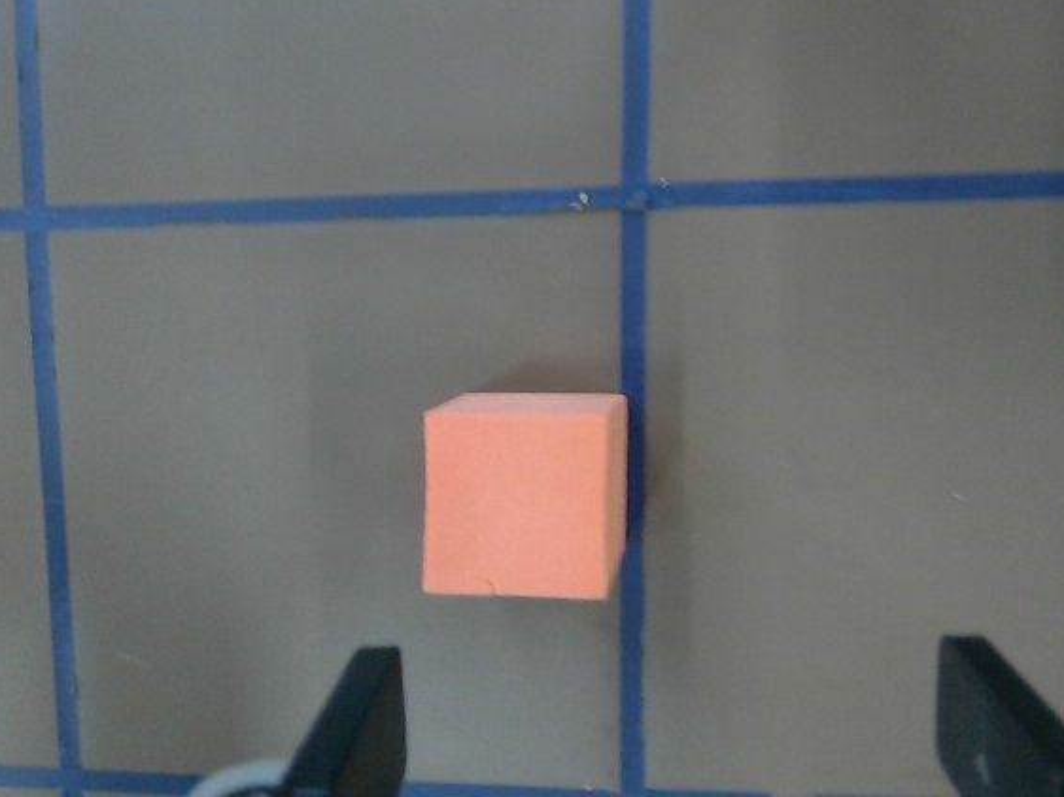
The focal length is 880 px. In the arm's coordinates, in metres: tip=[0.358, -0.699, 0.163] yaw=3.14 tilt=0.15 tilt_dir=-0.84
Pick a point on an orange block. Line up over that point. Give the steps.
Orange block: pixel (526, 467)
Where the gripper would land: (681, 499)
Offset right in the picture ≈ -0.047 m
Offset up in the picture ≈ 0.022 m
Picture right, in the arm's axes = (cos(yaw), sin(yaw)) = (cos(3.14), sin(3.14)) = (-1.000, 0.002)
Picture up, in the arm's axes = (-sin(yaw), cos(yaw)) = (-0.002, -1.000)
Move = offset right × picture right + offset up × picture up = -0.047 × (-1.000, 0.002) + 0.022 × (-0.002, -1.000) = (0.047, -0.022) m
Target = tip + move = (0.358, -0.699) + (0.047, -0.022) = (0.405, -0.721) m
Distance to move = √(0.047² + (-0.022)²) = 0.052 m
Lined up already (within 0.02 m)? 0.052 ≥ 0.02, so no
